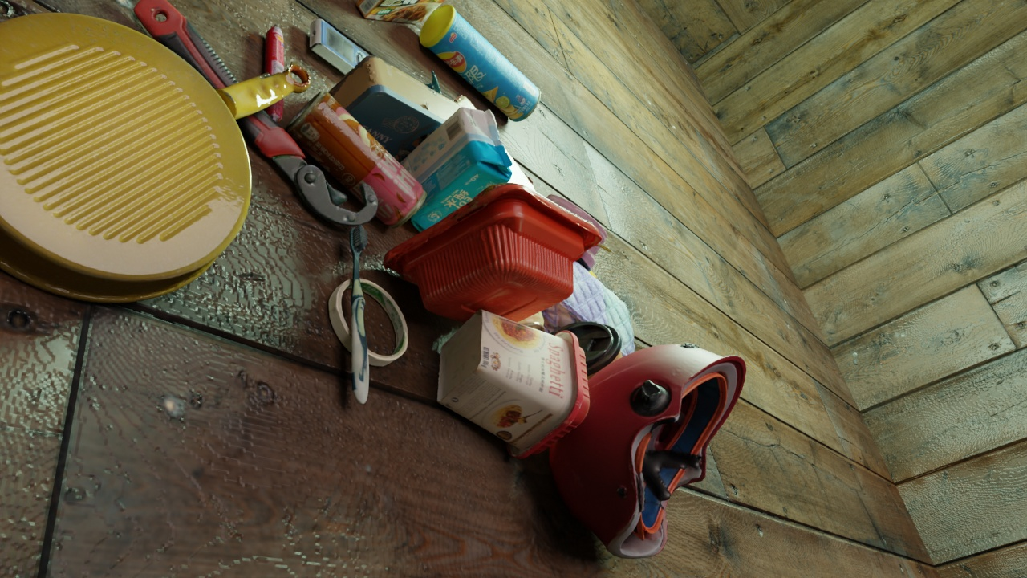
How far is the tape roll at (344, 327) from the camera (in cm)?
68.0
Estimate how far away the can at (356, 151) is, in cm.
75.5
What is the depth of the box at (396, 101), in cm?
83.8
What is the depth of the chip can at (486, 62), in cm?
115.3
